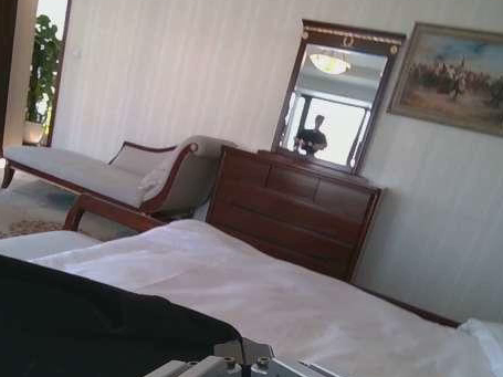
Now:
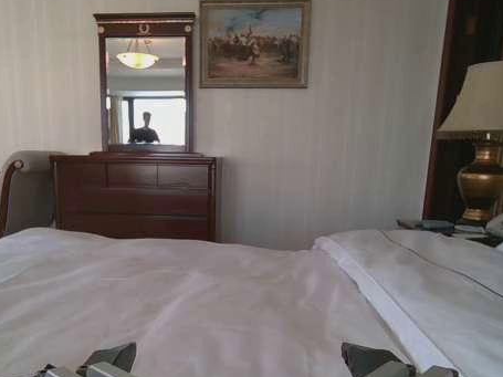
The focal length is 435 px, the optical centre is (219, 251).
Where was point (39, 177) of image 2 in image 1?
[207, 162]
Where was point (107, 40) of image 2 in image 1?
[308, 46]
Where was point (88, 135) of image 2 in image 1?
[262, 132]
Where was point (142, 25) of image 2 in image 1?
[346, 38]
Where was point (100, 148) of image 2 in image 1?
[268, 148]
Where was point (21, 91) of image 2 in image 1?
[215, 77]
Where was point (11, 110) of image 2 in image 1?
[201, 93]
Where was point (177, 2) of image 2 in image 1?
[390, 19]
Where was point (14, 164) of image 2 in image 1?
[190, 146]
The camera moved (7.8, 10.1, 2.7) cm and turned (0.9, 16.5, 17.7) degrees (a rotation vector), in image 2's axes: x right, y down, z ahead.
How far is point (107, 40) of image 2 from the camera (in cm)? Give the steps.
Same point in image 1: (308, 46)
Lens distortion: small
With the camera's turn undone = (308, 46) rotated by (-0.9, -16.5, -17.7) degrees = (118, 56)
Parallax in y = 56 - 40 = 16 px
Pixels from centre = 56 - 251 = -195 px
Depth = (focal length * move down - pixels from centre * move ahead) / parallax = (435 * 10.1 - (-195) * 2.7) / 16 = (4393.5 - (-526.5)) / 16 = 4920 / 16 = 307.5 cm
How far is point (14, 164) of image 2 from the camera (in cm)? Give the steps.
Same point in image 1: (190, 146)
Lens distortion: small
With the camera's turn undone = (190, 146) rotated by (-0.9, -16.5, -17.7) degrees = (28, 181)
Parallax in y = 181 - 164 = 17 px
Pixels from centre = 181 - 251 = -70 px
Depth = (focal length * move down - pixels from centre * move ahead) / parallax = (435 * 10.1 - (-70) * 2.7) / 17 = (4393.5 - (-189)) / 17 = 4582.5 / 17 = 269.6 cm
